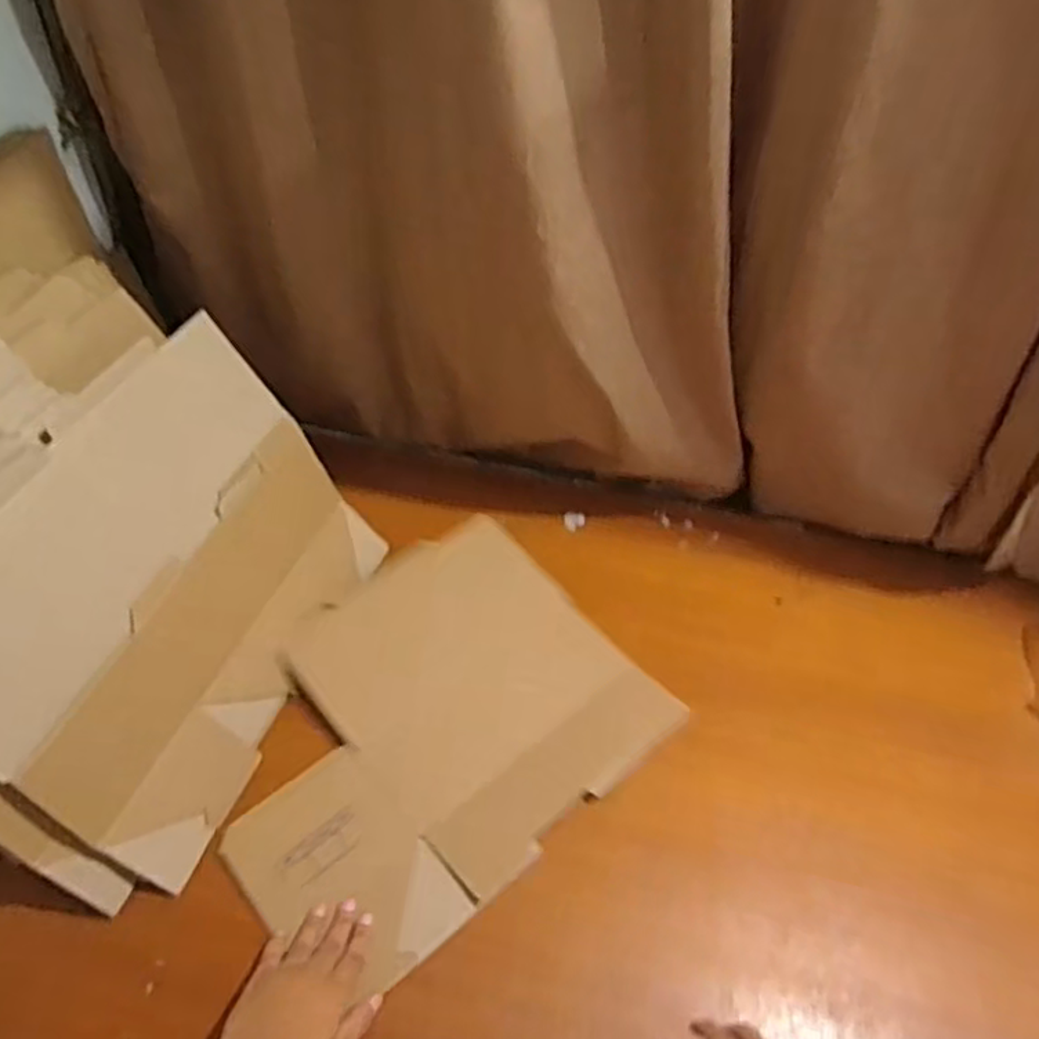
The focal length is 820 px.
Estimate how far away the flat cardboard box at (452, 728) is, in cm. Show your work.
Opposite edges: (248, 899), (572, 603)
Real size ≈ 41.2 cm
Size in the image = √((572 − 248)² + (899 − 603)²) = 439 px
Distance from the camera = focal length × real size / size in the image = 820 × 41.2 / 439 = 77.0 cm
